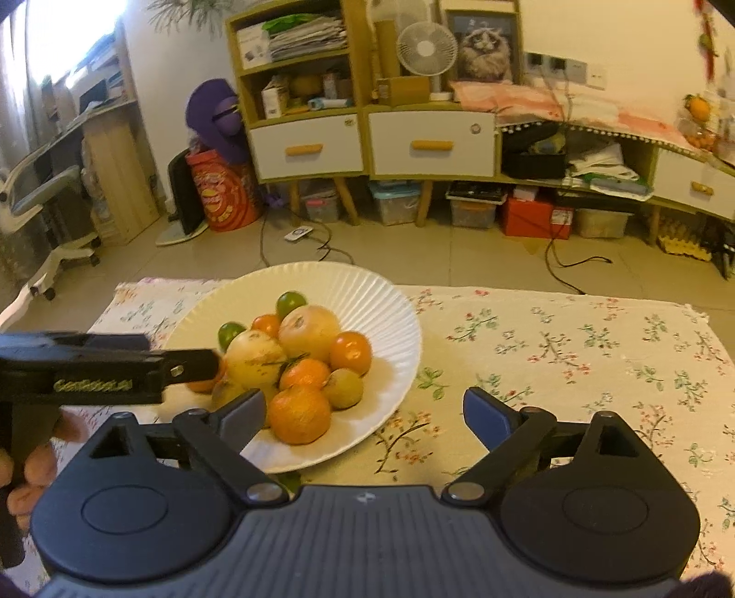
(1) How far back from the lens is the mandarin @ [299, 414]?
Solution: 18.6 cm
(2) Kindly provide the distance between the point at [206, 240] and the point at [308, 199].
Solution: 46.4 cm
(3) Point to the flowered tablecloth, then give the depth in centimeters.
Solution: [574, 359], 24.3 cm
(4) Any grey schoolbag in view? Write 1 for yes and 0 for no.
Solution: 0
